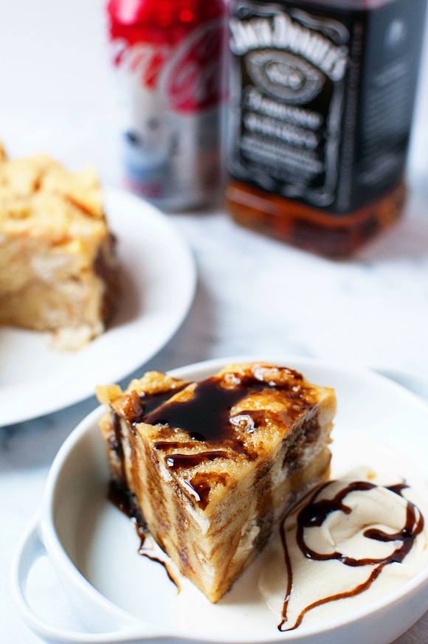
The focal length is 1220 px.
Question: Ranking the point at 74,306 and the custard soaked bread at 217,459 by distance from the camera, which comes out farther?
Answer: the point at 74,306

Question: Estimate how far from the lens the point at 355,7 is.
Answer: about 24.8 inches

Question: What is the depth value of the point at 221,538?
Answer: about 17.9 inches

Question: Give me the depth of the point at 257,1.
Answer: about 26.4 inches

